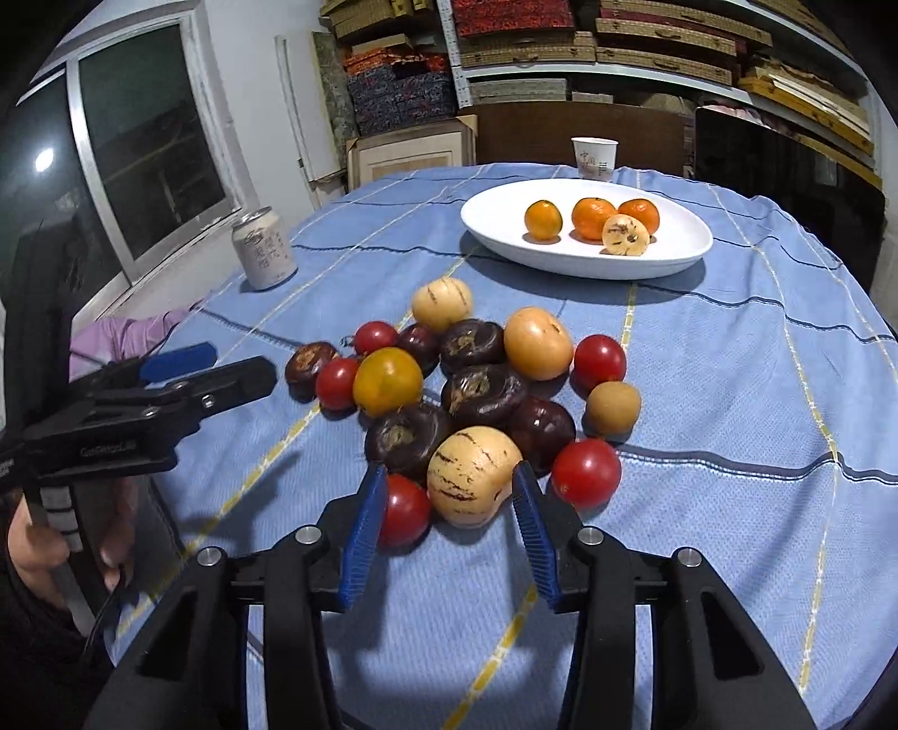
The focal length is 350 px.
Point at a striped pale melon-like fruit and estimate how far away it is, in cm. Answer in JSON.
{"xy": [473, 476], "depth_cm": 11.9}
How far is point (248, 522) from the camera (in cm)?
15.1
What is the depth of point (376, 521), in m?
0.097
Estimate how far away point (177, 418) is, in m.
0.086
